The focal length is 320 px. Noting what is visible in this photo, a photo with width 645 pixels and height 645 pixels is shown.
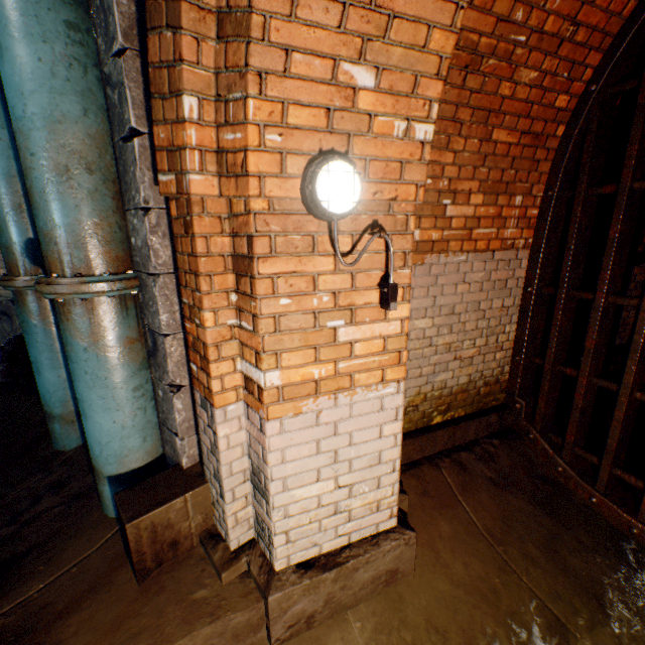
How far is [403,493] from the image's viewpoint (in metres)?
2.49

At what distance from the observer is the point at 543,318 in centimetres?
326

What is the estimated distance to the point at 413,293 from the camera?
8.75 feet

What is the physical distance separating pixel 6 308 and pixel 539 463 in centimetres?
612

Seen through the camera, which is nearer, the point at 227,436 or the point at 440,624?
the point at 227,436

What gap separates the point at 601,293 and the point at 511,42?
6.47 ft

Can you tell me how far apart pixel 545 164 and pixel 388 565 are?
3404mm

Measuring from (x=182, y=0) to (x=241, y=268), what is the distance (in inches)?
39.9

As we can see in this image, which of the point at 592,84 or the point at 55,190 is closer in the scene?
the point at 55,190

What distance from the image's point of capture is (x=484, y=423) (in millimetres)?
3314

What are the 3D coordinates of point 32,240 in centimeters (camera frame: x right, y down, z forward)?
(-245, -70, 273)

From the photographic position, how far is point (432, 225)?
2.55 meters

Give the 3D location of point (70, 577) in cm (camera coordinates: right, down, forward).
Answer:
(-166, 168, 212)

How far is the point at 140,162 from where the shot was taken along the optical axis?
70.7 inches

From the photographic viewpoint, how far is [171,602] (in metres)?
1.85

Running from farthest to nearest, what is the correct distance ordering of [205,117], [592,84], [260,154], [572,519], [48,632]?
[572,519] > [592,84] > [48,632] > [205,117] > [260,154]

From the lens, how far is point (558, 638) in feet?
6.46

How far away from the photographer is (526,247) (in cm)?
305

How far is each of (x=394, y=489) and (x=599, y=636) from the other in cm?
160

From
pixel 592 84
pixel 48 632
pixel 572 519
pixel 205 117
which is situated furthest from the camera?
pixel 572 519

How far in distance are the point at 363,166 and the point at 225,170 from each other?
2.05ft

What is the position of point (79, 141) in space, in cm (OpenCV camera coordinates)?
(-139, -103, 184)
